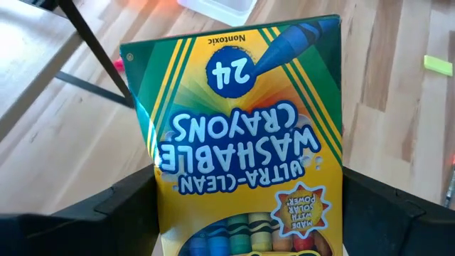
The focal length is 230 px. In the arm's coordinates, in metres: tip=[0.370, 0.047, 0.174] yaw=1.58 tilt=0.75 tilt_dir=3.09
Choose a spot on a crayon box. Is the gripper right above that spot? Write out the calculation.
Crayon box: at (236, 87)
Where the gripper would land: (250, 170)
Offset right in the image ≈ -0.010 m
Offset up in the image ≈ 0.017 m
Image right, in the arm's axes = (cos(yaw), sin(yaw)) = (cos(1.58), sin(1.58)) = (-0.009, 1.000)
Image up, in the arm's axes = (-sin(yaw), cos(yaw)) = (-1.000, -0.009)
Move = offset right × image right + offset up × image up = -0.010 × (-0.009, 1.000) + 0.017 × (-1.000, -0.009) = (-0.017, -0.010) m
Goal = tip + move = (0.370, 0.047) + (-0.017, -0.010) = (0.353, 0.037) m
Length of the move = √((-0.017)² + (-0.010)²) = 0.01972 m
Lined up (within 0.02 m)? 0.01972 < 0.02, so yes
